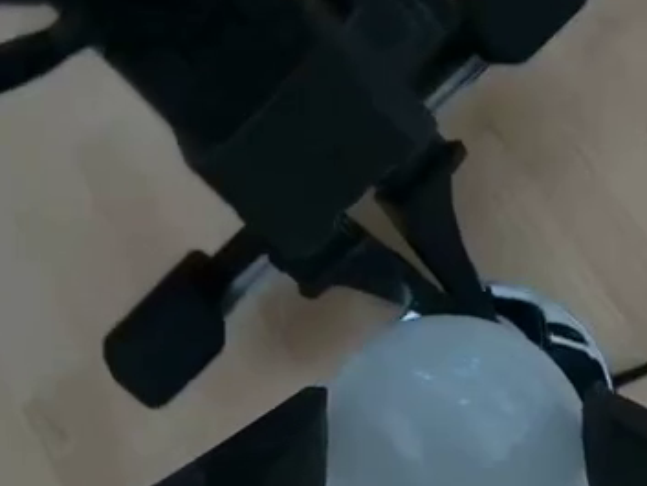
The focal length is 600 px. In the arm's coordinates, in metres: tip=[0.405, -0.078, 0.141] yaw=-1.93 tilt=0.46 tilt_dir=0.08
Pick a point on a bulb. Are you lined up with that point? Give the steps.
Bulb: pixel (448, 455)
Where the gripper would land: (454, 404)
Offset right in the picture: about -0.001 m
Offset up in the picture: about -0.009 m
Picture right, in the arm's axes = (cos(yaw), sin(yaw)) = (cos(-1.93), sin(-1.93)) = (-0.352, -0.936)
Picture up, in the arm's axes = (-sin(yaw), cos(yaw)) = (0.936, -0.352)
Move = offset right * picture right + offset up * picture up = -0.001 * (-0.352, -0.936) + (-0.009) * (0.936, -0.352) = (-0.008, 0.004) m
Goal = tip + move = (0.405, -0.078) + (-0.008, 0.004) = (0.397, -0.074) m
Length of the move = sqrt((-0.008)^2 + 0.004^2) = 0.009 m
Lined up (within 0.02 m)? 0.009 < 0.02, so yes
